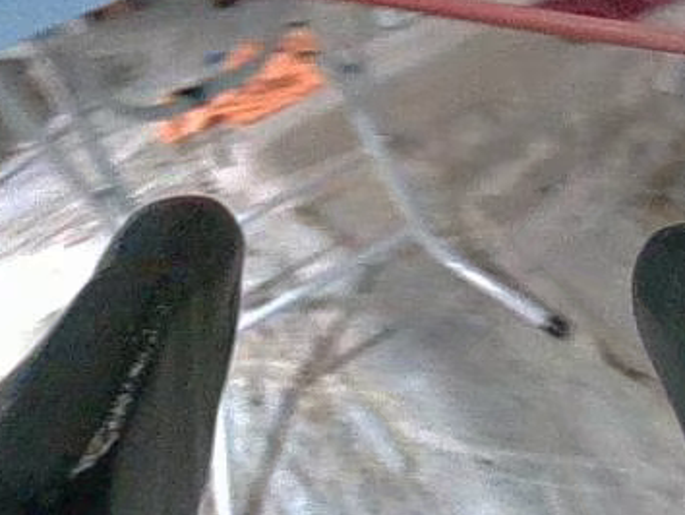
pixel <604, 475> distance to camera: 0.887 m
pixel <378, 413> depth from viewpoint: 1.042 m
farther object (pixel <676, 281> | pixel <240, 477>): Pixel <240, 477>
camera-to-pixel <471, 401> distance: 1.006 m
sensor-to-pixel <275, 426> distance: 1.080 m
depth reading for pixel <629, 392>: 0.944 m
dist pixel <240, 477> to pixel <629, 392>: 0.505 m
